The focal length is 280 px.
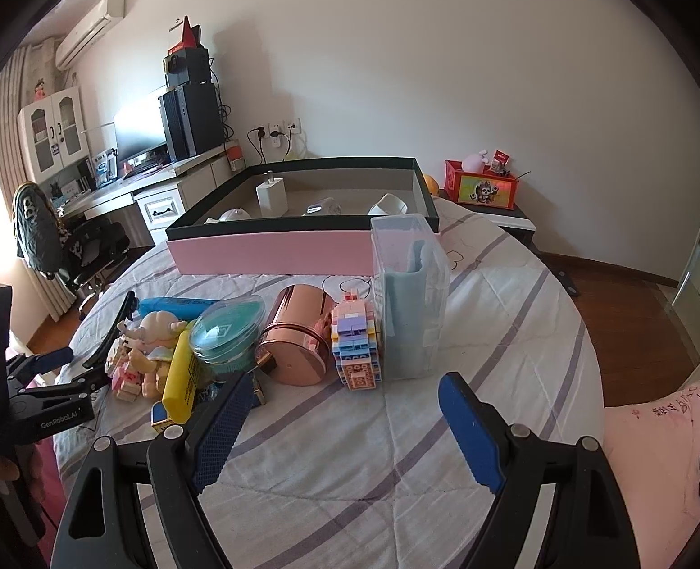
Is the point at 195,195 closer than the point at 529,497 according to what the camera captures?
No

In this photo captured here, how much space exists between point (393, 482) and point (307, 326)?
99mm

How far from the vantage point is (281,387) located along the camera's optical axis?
167 millimetres

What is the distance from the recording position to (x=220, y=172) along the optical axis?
1.20 metres

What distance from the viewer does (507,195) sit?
110.7cm

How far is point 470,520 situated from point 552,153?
5.504 ft

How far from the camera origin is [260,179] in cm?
43.5

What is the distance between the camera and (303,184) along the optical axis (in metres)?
0.44

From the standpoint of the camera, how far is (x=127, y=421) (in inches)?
5.29

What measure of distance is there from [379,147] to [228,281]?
4.105 feet

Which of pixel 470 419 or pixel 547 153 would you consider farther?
pixel 547 153

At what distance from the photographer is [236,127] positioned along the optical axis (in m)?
1.25

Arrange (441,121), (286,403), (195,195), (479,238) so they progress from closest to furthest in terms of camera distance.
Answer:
(286,403) → (479,238) → (195,195) → (441,121)

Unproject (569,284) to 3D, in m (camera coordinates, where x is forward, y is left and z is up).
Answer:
(1.296, -1.326, 0.027)

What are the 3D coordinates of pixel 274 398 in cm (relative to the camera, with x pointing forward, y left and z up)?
(16.0, 4.8, -7.1)

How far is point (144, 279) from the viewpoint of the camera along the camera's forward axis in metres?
0.28

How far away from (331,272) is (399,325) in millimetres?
135

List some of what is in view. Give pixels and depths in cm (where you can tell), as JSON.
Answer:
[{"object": "upright clear plastic box", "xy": [411, 300]}, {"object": "shiny rose-gold cylinder", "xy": [296, 341], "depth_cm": 14.8}, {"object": "white charger", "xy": [272, 198], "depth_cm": 34.2}]
